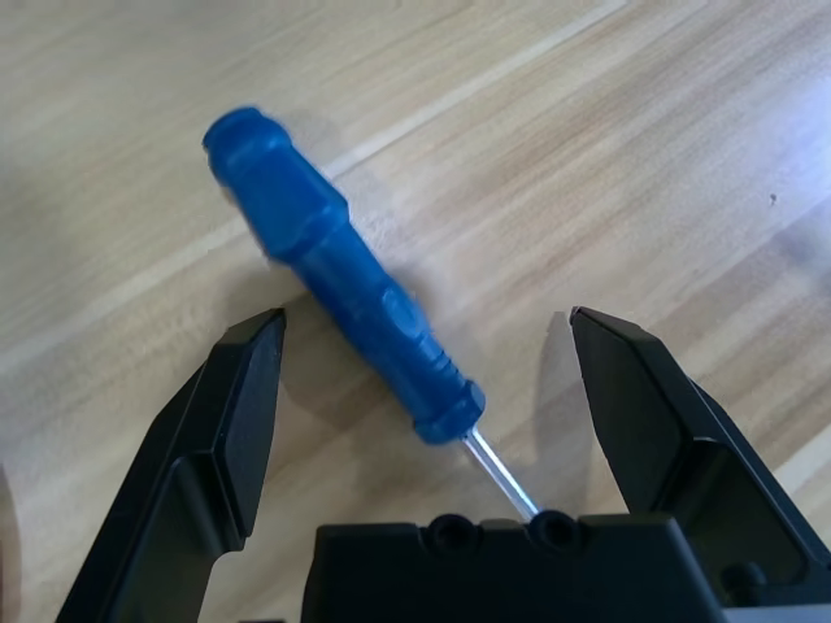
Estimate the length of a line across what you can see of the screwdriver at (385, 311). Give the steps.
Actual size ≈ 1.8 cm
Opposite edges: (347, 339), (410, 294)
Size in pixels = √((410 - 347)² + (339 - 294)²) = 77 px
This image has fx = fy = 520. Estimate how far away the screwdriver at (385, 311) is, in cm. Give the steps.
Distance from the camera = focal length · actual size / size in pixels = 520 · 1.8 / 77 = 12.2 cm
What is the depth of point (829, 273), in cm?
14.5
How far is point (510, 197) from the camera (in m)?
0.140
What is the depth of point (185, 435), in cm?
8.1
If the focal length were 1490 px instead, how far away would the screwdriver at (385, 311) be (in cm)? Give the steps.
Distance from the camera = focal length · actual size / size in pixels = 1490 · 1.8 / 77 = 34.8 cm
